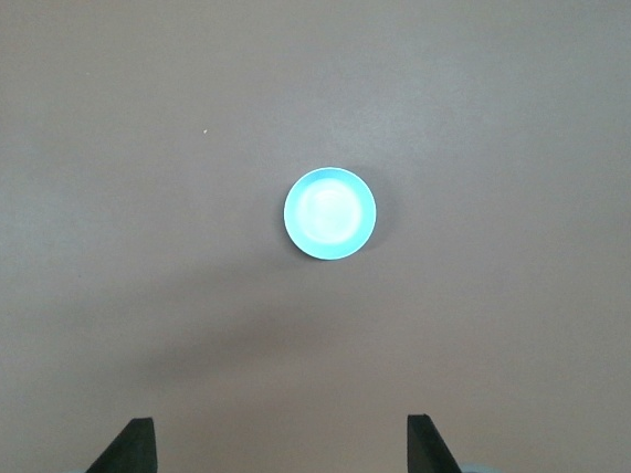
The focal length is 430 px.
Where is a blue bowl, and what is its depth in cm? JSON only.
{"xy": [330, 205], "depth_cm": 59.6}
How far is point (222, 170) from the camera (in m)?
0.595
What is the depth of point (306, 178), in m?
0.577
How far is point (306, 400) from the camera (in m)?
0.656
